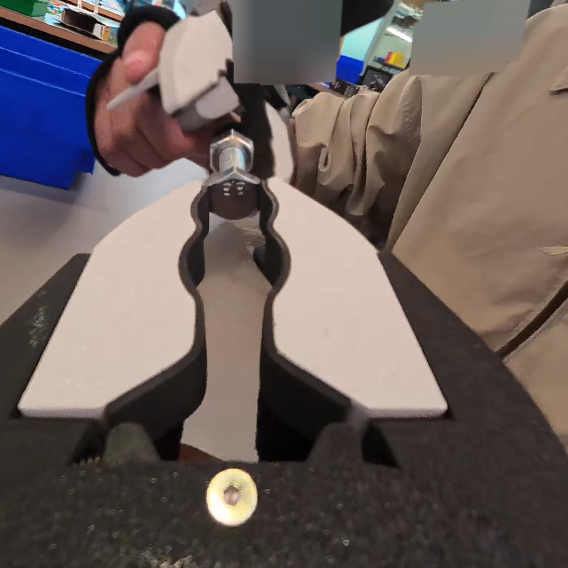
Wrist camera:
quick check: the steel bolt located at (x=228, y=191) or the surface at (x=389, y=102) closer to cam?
the steel bolt located at (x=228, y=191)
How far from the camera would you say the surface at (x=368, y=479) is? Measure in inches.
2.3in
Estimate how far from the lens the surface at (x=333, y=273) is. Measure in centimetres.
9.1cm
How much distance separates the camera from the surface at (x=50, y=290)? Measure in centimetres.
8.1cm
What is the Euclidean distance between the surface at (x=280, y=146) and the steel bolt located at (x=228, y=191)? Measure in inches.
3.5in
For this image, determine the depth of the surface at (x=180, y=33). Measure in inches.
5.7in
